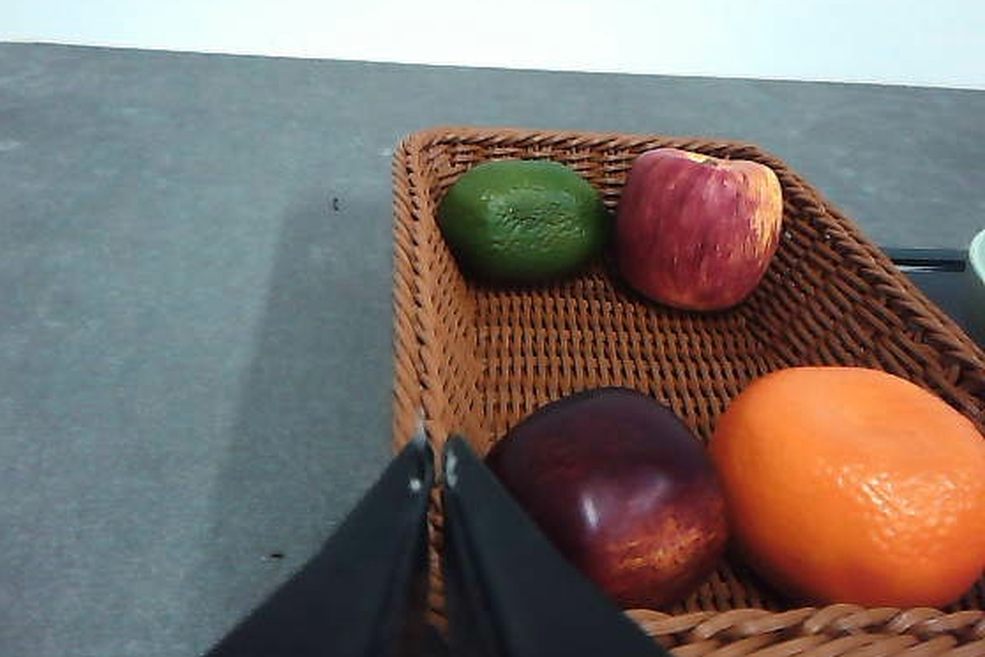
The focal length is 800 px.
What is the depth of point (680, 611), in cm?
22.2
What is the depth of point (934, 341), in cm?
28.2
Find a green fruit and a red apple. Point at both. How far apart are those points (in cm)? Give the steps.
Green fruit: pixel (523, 219), depth: about 35.6 cm
Red apple: pixel (699, 226), depth: about 33.9 cm
Gap across the image: about 7.3 cm
Depth gap = 35.6 - 33.9 = 1.7 cm
Distance = sqrt(gap across the image^2 + depth gap^2) = sqrt(7.3^2 + 1.7^2) = 7.5 cm
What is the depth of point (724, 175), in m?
0.34
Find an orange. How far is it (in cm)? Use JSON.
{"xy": [853, 484], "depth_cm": 21.1}
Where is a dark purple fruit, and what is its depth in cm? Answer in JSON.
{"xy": [615, 493], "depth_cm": 20.2}
